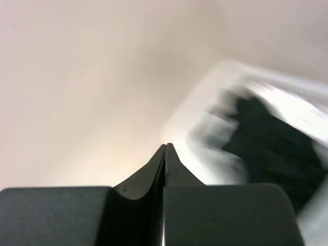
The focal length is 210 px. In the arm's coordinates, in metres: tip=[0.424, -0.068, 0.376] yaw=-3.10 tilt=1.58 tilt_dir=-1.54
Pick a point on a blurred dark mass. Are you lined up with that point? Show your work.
Blurred dark mass: pixel (273, 146)
Where the gripper would land if lowered straight down: (271, 227)
Error right in the image ≈ 0.040 m
Error up in the image ≈ 0.120 m
Image right, in the arm's axes = (cos(yaw), sin(yaw)) = (cos(-3.10), sin(-3.10)) = (-0.999, -0.042)
Image up, in the arm's axes = (-sin(yaw), cos(yaw)) = (0.042, -0.999)
Move = error right · image right + error up · image up = 0.040 · (-0.999, -0.042) + 0.120 · (0.042, -0.999) = (-0.035, -0.122) m
New position = tip + move = (0.424, -0.068) + (-0.035, -0.122) = (0.389, -0.190) m
Length of the move = √((-0.035)² + (-0.122)²) = 0.127 m
Lined up (within 0.02 m)? 0.127 ≥ 0.02, so no
